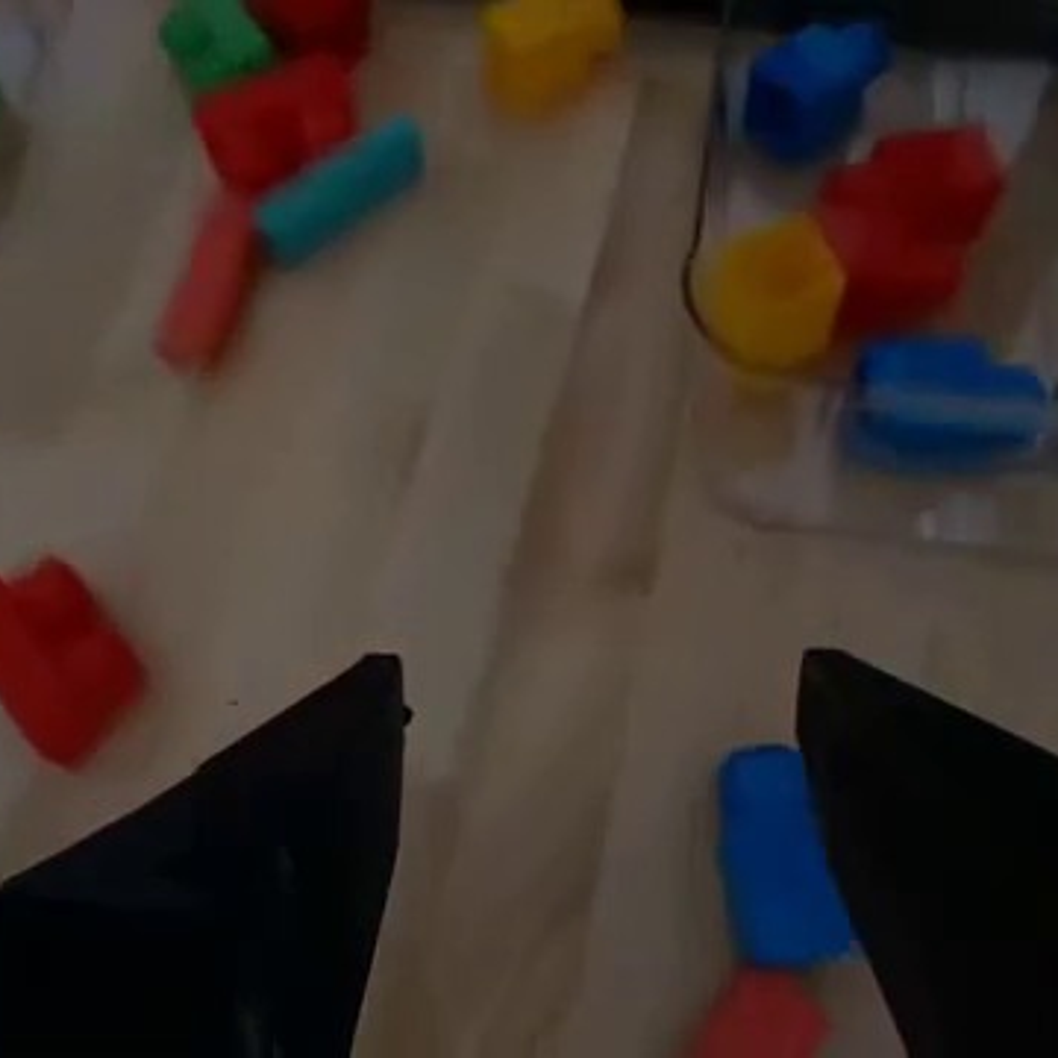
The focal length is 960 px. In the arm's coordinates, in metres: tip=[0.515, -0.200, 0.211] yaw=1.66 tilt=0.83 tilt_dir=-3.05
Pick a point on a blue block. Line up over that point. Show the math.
Blue block: at (774, 853)
Going straight down, the gripper lands at: (570, 909)
Error right in the image ~ 0.055 m
Error up in the image ~ 0.011 m
Image right, in the arm's axes = (cos(yaw), sin(yaw)) = (cos(1.66), sin(1.66)) = (-0.089, 0.996)
Image up, in the arm's axes = (-sin(yaw), cos(yaw)) = (-0.996, -0.089)
Move = error right * image right + error up * image up = 0.055 * (-0.089, 0.996) + 0.011 * (-0.996, -0.089) = (-0.016, 0.054) m
Goal = tip + move = (0.515, -0.200) + (-0.016, 0.054) = (0.499, -0.146) m
Distance to move = sqrt((-0.016)**2 + 0.054**2) = 0.056 m
Lined up to begin with (within 0.02 m)? 0.056 >= 0.02, so no
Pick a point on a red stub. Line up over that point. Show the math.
Red stub: at (45, 653)
Going straight down, the gripper lands at: (570, 909)
Error right in the image ~ -0.165 m
Error up in the image ~ 0.074 m
Image right, in the arm's axes = (cos(yaw), sin(yaw)) = (cos(1.66), sin(1.66)) = (-0.089, 0.996)
Image up, in the arm's axes = (-sin(yaw), cos(yaw)) = (-0.996, -0.089)
Move = error right * image right + error up * image up = -0.165 * (-0.089, 0.996) + 0.074 * (-0.996, -0.089) = (-0.059, -0.171) m
Goal = tip + move = (0.515, -0.200) + (-0.059, -0.171) = (0.456, -0.371) m
Distance to move = sqrt((-0.059)**2 + (-0.171)**2) = 0.181 m
Lined up to begin with (within 0.02 m)? 0.181 >= 0.02, so no
